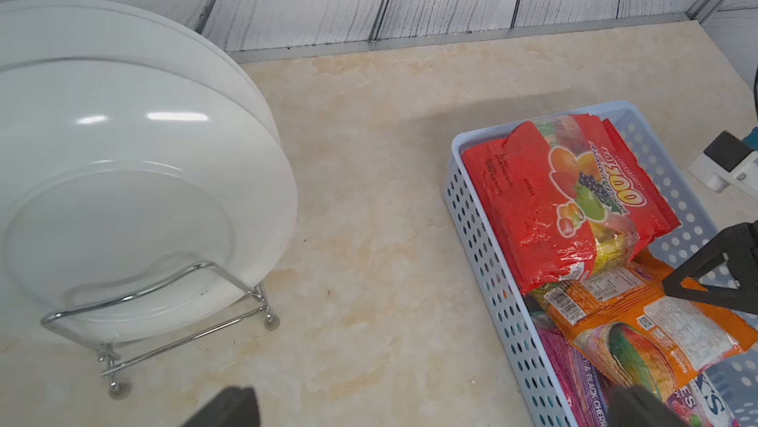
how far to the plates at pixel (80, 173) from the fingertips Around 0.203 metres, I'd say.
